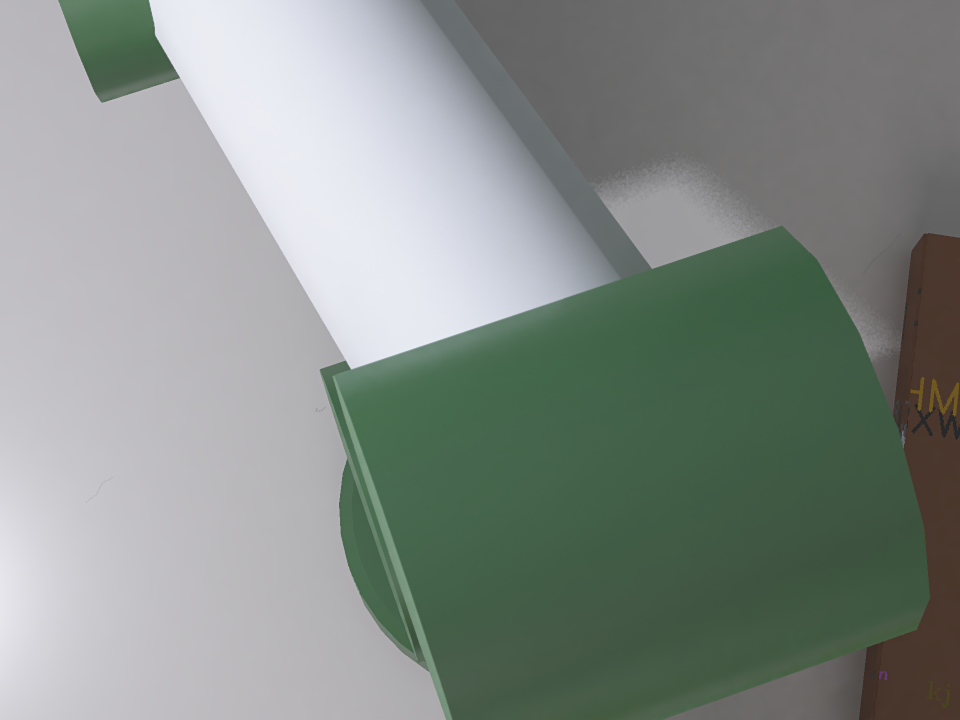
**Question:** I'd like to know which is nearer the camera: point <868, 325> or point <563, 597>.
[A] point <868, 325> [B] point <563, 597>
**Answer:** B

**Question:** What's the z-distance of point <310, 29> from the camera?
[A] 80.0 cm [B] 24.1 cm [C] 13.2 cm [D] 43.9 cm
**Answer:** D

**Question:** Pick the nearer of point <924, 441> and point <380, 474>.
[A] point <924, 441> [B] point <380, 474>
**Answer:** B

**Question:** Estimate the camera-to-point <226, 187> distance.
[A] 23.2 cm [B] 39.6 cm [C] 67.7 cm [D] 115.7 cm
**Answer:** C

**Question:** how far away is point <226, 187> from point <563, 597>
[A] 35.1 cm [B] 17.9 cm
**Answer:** A

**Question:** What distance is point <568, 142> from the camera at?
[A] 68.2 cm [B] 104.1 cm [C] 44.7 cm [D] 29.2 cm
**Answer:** A

